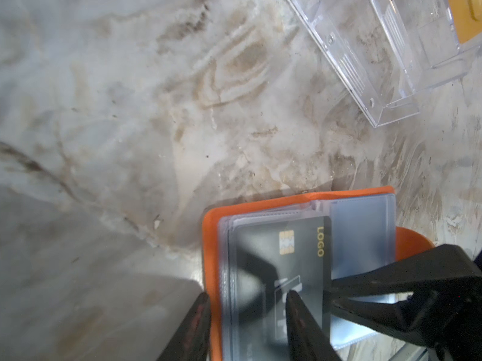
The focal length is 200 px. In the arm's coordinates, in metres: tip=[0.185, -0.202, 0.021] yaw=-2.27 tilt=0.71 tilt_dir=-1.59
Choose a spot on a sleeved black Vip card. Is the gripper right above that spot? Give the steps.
Sleeved black Vip card: at (280, 252)
Spot straight below the gripper: (241, 302)
Gap right in the image ≈ 0.021 m
Gap up in the image ≈ 0.020 m
Image right, in the arm's axes = (cos(yaw), sin(yaw)) = (cos(-2.27), sin(-2.27)) = (-0.644, -0.765)
Image up, in the arm's axes = (-sin(yaw), cos(yaw)) = (0.765, -0.644)
Move = gap right × image right + gap up × image up = 0.021 × (-0.644, -0.765) + 0.020 × (0.765, -0.644) = (0.002, -0.029) m
Goal = tip + move = (0.185, -0.202) + (0.002, -0.029) = (0.187, -0.231) m
Distance to move = √(0.002² + (-0.029)²) = 0.029 m
Lined up (within 0.02 m)? 0.029 ≥ 0.02, so no
